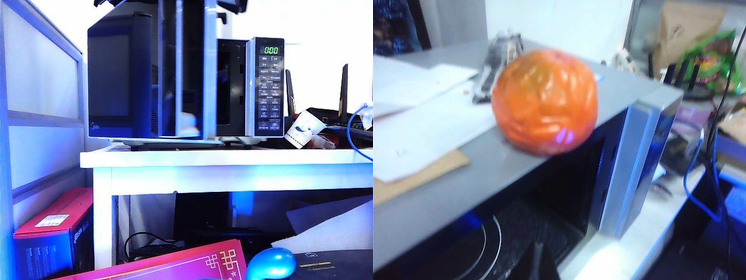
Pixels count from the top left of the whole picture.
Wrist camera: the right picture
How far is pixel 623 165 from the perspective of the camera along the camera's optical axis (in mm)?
357

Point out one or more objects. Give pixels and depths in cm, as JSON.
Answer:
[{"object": "orange", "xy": [545, 100], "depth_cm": 16.2}]

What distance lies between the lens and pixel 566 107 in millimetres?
167

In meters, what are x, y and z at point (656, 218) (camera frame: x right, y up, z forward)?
(0.174, -0.147, 0.499)

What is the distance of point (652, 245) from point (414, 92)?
16.34 inches

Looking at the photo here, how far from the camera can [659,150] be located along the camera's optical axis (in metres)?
0.380

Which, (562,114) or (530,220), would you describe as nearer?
(562,114)

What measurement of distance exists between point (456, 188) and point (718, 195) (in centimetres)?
64.9

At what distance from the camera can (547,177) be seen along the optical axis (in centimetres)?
22.1

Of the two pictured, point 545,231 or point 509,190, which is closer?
point 509,190

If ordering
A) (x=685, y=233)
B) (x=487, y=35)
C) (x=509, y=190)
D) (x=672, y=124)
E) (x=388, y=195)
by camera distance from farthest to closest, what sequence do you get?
(x=685, y=233) > (x=487, y=35) > (x=672, y=124) > (x=509, y=190) > (x=388, y=195)

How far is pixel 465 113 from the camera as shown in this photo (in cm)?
24.5

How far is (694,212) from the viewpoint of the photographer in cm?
72.5

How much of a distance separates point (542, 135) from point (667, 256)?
66.0cm

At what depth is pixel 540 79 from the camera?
0.163m

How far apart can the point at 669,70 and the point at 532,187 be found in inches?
18.80

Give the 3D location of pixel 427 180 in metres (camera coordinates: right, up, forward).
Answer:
(-0.088, -0.026, 0.172)

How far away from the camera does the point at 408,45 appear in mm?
480
